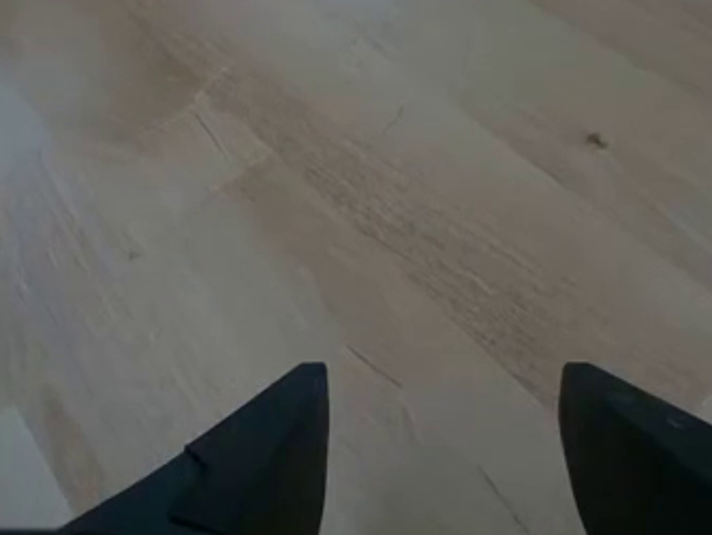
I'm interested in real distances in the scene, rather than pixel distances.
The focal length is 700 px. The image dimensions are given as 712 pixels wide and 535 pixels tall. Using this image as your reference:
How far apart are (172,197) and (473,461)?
0.346ft

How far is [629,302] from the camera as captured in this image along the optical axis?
14.7cm

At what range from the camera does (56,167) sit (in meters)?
0.201

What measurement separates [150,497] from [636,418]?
2.17 inches

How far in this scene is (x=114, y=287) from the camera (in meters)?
0.174

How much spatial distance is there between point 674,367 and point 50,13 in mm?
228

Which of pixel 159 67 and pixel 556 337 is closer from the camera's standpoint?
pixel 556 337

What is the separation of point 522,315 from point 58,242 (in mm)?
122

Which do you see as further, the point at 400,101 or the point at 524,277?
the point at 400,101

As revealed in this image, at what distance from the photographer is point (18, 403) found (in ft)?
0.530

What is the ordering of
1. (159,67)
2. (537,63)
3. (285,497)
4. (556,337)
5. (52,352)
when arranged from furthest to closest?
(159,67), (537,63), (52,352), (556,337), (285,497)

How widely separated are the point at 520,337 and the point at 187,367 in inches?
2.95

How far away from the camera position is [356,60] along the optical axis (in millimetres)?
202

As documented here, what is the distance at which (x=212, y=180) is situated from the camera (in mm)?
188

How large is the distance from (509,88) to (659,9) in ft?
0.167

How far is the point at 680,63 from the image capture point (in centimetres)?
18.0

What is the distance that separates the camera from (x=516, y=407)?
14.0 centimetres

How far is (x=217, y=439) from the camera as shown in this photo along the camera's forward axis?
3.04 inches

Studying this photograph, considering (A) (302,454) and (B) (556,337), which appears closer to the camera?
(A) (302,454)

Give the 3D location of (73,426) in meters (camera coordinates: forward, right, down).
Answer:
(0.156, -0.063, 0.036)

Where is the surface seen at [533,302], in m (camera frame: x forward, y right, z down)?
(0.151, 0.039, 0.008)

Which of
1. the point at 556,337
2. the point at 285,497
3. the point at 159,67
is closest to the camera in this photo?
the point at 285,497

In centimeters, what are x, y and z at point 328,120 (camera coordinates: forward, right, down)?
(19.2, -0.7, -4.0)
